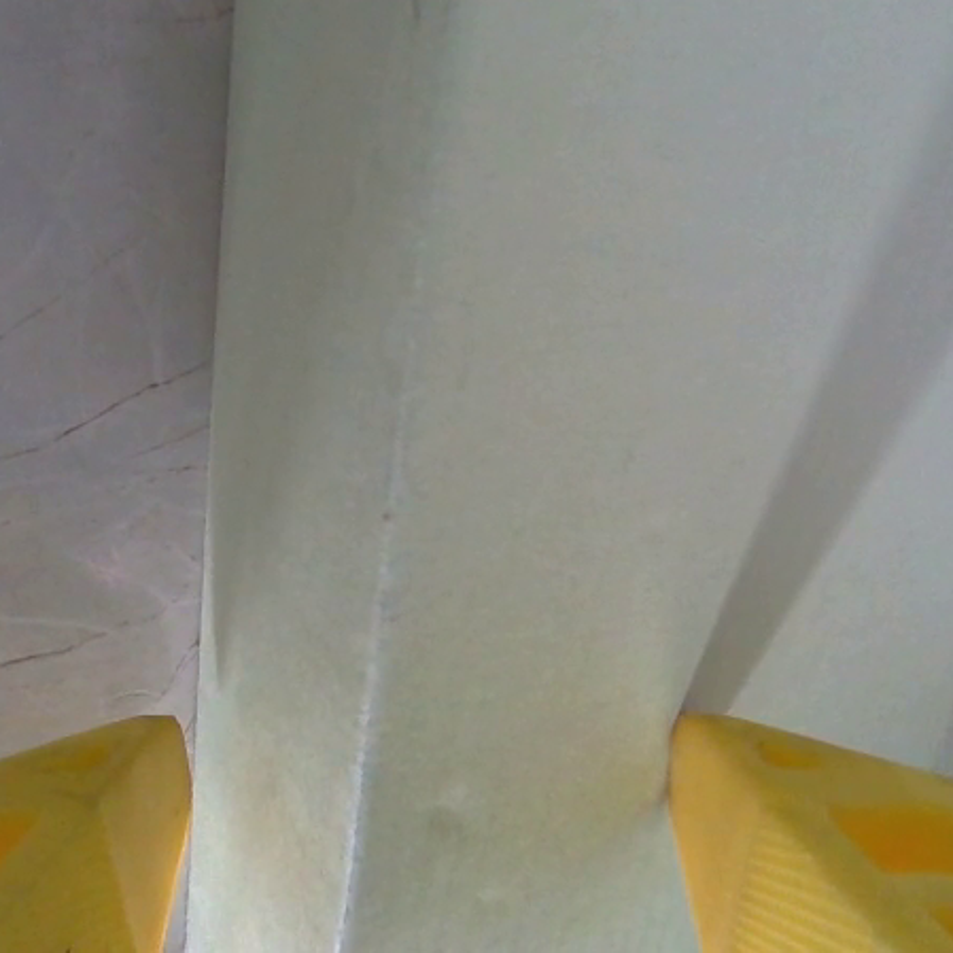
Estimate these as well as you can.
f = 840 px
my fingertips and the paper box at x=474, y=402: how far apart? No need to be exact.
2 inches
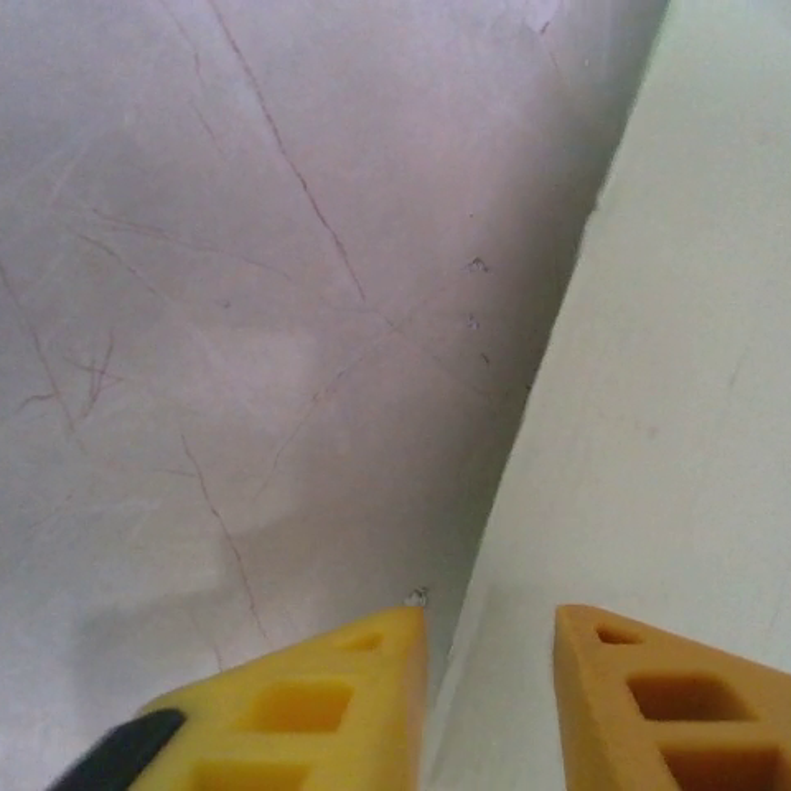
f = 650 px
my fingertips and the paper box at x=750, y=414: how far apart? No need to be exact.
3 inches
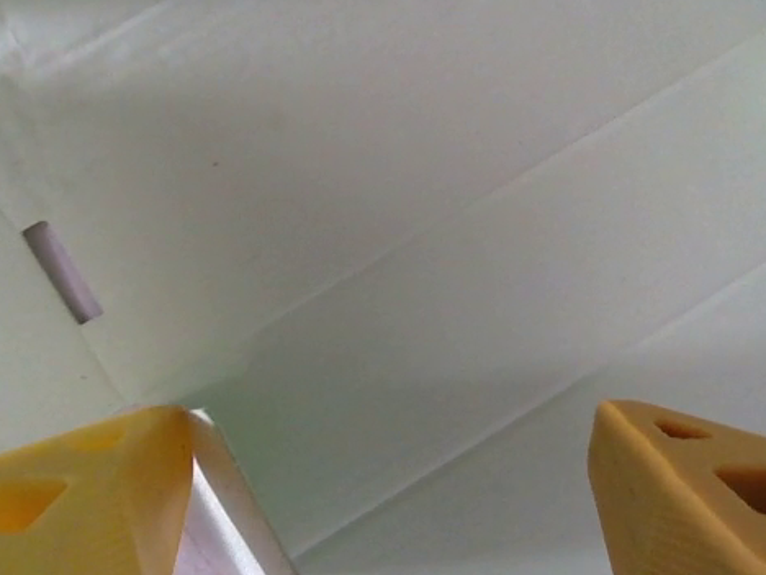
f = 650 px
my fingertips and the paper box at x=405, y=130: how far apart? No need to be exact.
2 inches
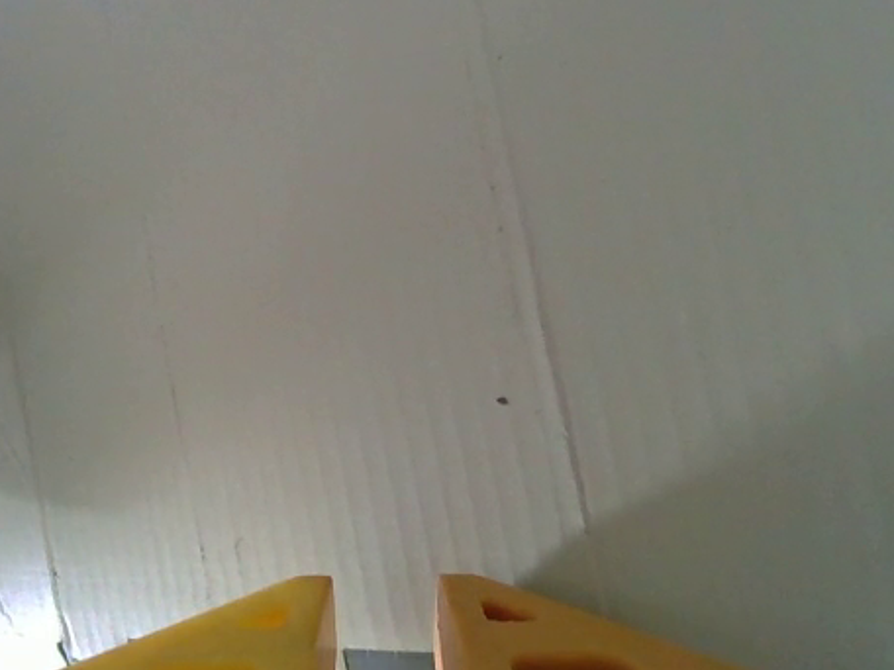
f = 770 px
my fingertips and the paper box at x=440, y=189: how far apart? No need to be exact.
2 inches
